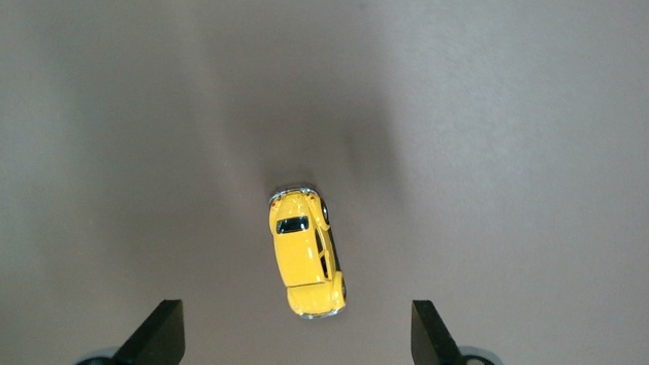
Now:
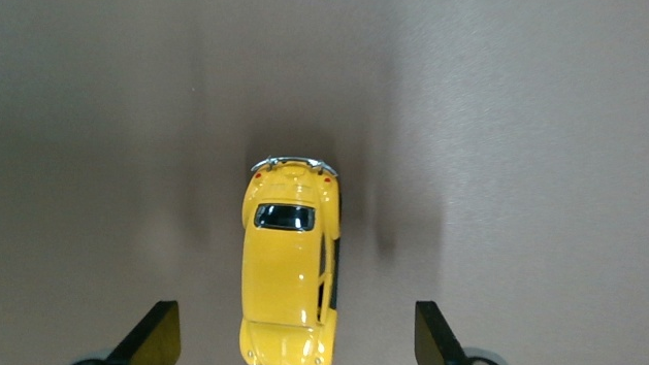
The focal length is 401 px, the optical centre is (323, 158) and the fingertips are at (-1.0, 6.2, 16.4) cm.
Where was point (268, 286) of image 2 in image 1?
[293, 265]
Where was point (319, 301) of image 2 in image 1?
[323, 267]
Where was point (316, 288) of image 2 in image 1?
[319, 260]
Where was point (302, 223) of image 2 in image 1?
[304, 225]
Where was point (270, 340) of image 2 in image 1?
[304, 296]
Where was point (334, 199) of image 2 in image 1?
[319, 207]
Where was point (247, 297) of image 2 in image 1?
[284, 274]
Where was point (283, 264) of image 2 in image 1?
[298, 251]
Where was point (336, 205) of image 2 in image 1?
[321, 211]
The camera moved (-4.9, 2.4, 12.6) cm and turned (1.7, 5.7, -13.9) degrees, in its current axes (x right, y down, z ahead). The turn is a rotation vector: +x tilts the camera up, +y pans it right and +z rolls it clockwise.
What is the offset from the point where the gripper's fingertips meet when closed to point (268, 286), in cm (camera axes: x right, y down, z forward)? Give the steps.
In image 1: (293, 265)
Lens distortion: small
Corrected for the turn = (293, 265) rotated by (-1.7, -5.7, 13.9) degrees = (225, 264)
Shift in x = 225 - 268 = -43 px
Pixels from centre = 225 - 323 = -98 px
Depth = (focal length * move right - pixels from centre * move ahead) / shift = (401 * (-4.9) - (-98) * 12.6) / (-43) = (-1964.9 - (-1234.8)) / (-43) = -730.1 / (-43) = 17.0 cm
Right of the camera = (x - centre x) * depth / focal length = (268 - 323) * 17.0 / 401 = -2.3 cm
Down from the camera = (y - centre y) * depth / focal length = (286 - 158) * 17.0 / 401 = 5.4 cm
Offset = (right, down, depth) - fingertips = (-2.3, 5.4, 17.0) - (-1.0, 6.2, 16.4) = (-1.3, -0.8, 0.6) cm
Between the fingers? maybe
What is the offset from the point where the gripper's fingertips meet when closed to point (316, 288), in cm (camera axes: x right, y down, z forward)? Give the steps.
In image 1: (319, 260)
Lens distortion: small
Corrected for the turn = (319, 260) rotated by (-1.7, -5.7, 13.9) degrees = (253, 265)
Shift in x = 253 - 316 = -63 px
Pixels from centre = 253 - 323 = -70 px
Depth = (focal length * move right - pixels from centre * move ahead) / shift = (401 * (-4.9) - (-70) * 12.6) / (-63) = (-1964.9 - (-882)) / (-63) = -1082.9 / (-63) = 17.2 cm
Right of the camera = (x - centre x) * depth / focal length = (316 - 323) * 17.2 / 401 = -0.3 cm
Down from the camera = (y - centre y) * depth / focal length = (288 - 158) * 17.2 / 401 = 5.6 cm
Offset = (right, down, depth) - fingertips = (-0.3, 5.6, 17.2) - (-1.0, 6.2, 16.4) = (0.7, -0.6, 0.8) cm
Between the fingers? maybe
